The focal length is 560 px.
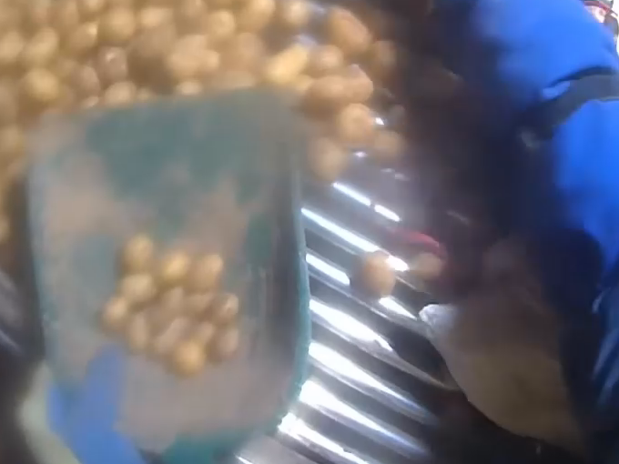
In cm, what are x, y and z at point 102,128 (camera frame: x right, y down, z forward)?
(-14.0, -6.8, 35.7)

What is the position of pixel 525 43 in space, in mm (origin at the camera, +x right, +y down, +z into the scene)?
(126, -103, 291)

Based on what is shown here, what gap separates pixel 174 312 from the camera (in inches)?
15.55

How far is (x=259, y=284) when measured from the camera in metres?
0.391

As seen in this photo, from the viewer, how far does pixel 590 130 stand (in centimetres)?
26.5

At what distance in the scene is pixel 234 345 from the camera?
1.299ft

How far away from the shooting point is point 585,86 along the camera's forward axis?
288mm

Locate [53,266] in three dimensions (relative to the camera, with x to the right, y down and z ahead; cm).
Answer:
(-17.8, 3.0, 36.6)

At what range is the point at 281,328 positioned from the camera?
37.6 centimetres

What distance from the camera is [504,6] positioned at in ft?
0.985

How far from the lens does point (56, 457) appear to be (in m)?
0.326

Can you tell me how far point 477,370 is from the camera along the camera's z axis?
15.37 inches
